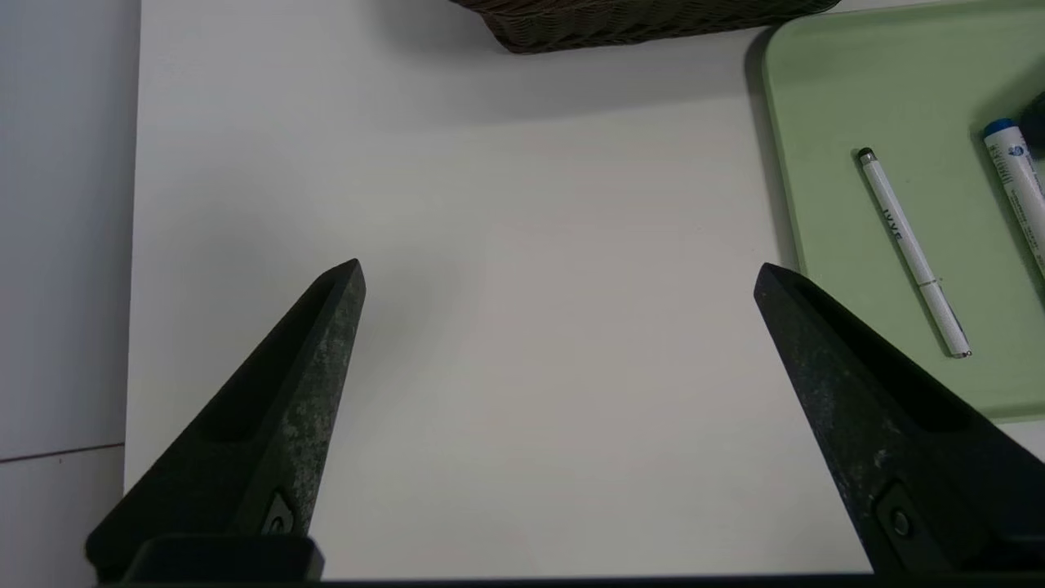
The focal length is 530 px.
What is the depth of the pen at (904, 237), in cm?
31.8
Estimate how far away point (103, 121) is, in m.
0.352
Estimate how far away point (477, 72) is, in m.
0.362
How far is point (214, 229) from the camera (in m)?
0.349
